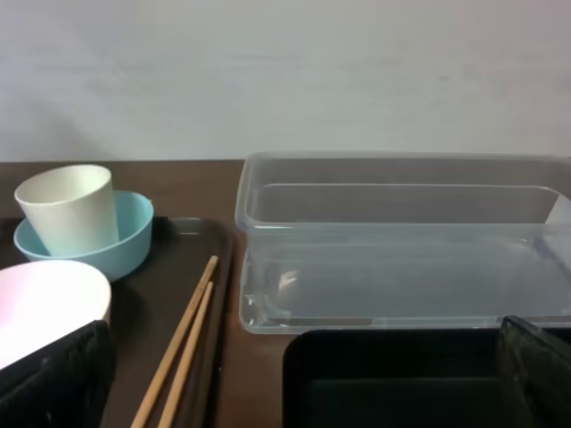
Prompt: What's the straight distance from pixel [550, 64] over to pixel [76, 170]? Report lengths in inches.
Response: 24.6 inches

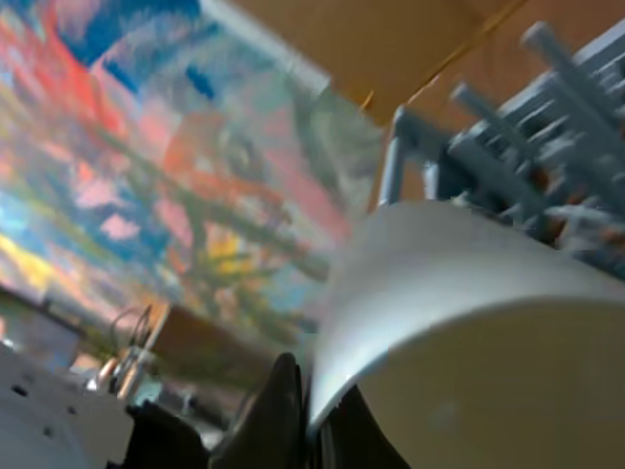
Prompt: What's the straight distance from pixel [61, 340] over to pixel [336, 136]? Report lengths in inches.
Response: 51.6 inches

